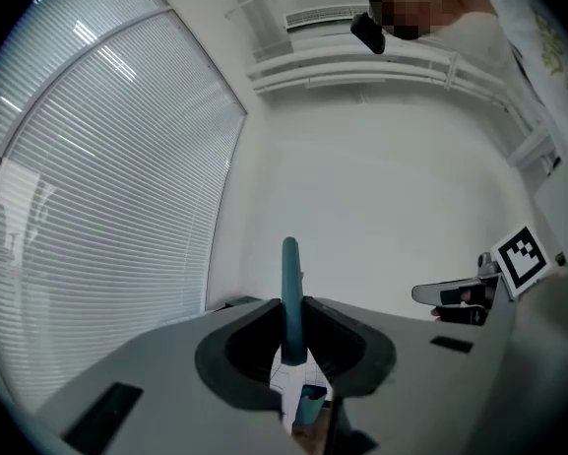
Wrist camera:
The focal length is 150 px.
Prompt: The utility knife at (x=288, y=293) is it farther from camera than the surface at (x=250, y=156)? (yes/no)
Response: no

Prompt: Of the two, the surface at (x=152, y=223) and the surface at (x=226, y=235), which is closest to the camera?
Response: the surface at (x=152, y=223)

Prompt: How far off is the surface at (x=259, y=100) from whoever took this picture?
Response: 1250 mm

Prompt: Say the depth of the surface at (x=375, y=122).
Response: 1018 mm

